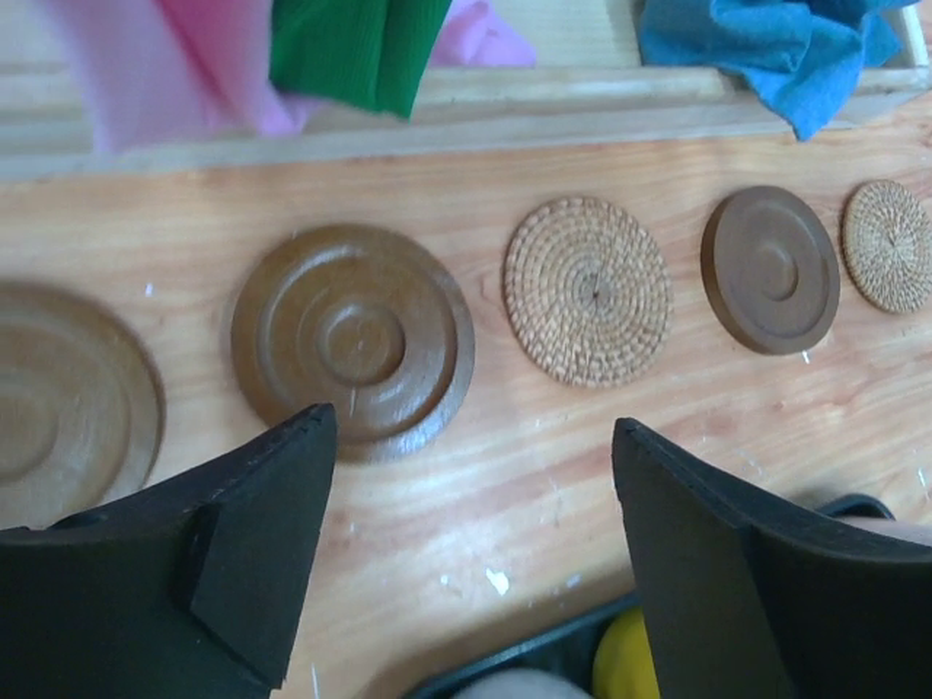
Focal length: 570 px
If we only count the gripper's forward direction, how far is the blue cloth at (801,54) from the fingertips, in centimeters? Just the number. -> 23.8
Which way is the blue cloth from the fingertips, left or right, and how far, in centimeters? Just the number. Positive means right. -> 17.0
Which way is the tan woven round coaster at (587,280) from the gripper, left or right? -> right
How far does the hand need to go straight ahead to be even with the tan woven round coaster at (587,280), in centimeters? Just the number. -> 15.1
remaining end effector advance to the dark brown coaster at (351,319), in centimeters? Just the number. -> 9.6
need to line the fingers up with the dark brown coaster at (351,319), which way, left or right? -> left
